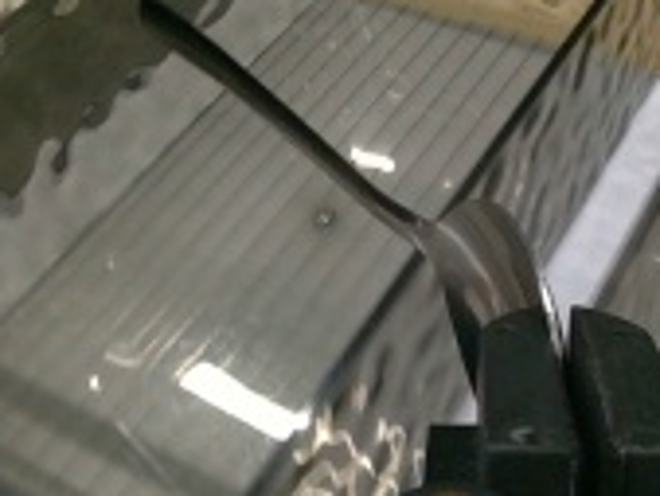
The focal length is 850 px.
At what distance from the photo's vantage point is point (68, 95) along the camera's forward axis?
11.38 inches

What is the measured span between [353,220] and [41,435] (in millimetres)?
116

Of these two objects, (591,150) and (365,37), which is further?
(365,37)

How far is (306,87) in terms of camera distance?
0.34 m

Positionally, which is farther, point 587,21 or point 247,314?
point 247,314

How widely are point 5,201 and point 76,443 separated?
3.20 inches

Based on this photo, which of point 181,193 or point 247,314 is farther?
point 181,193

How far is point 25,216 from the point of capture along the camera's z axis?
293 millimetres

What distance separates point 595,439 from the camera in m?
0.08

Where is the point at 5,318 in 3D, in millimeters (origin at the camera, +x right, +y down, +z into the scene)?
(-103, 23, 293)

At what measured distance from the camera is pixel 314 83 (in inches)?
13.39

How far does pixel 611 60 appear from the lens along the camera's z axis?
9.67 inches

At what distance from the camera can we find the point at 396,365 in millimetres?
184

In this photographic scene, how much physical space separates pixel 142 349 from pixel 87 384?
1.9 cm

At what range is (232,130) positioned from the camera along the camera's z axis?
1.088 feet

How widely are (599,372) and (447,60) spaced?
0.27 metres

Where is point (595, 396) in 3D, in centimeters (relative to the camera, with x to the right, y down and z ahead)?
(2.6, 1.5, 8.1)
